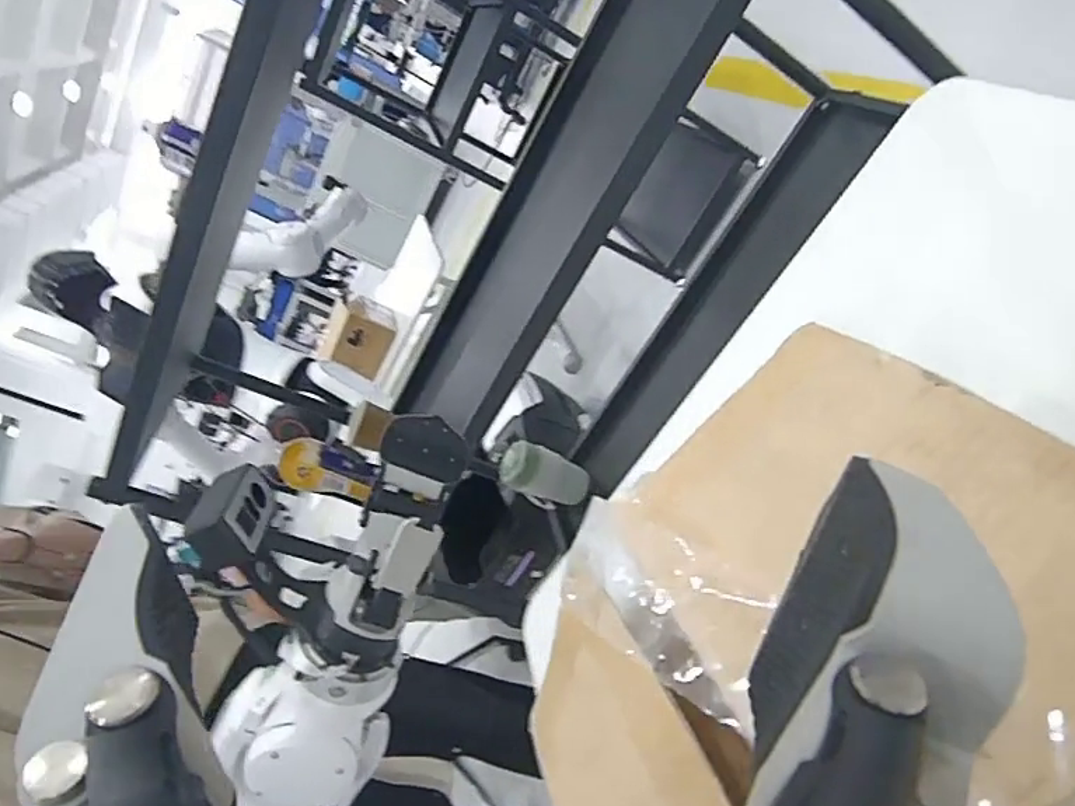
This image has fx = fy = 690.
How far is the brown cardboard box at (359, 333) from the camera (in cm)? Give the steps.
Real size ≈ 16.7 cm
Edge pixels: (346, 368), (371, 303)
Size in the image = √((371 - 346)² + (368 - 303)²) = 70 px
Distance = focal length × real size / size in the image = 690 × 16.7 / 70 = 164.6 cm
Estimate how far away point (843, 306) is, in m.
0.473
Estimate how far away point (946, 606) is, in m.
0.078
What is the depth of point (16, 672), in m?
0.765
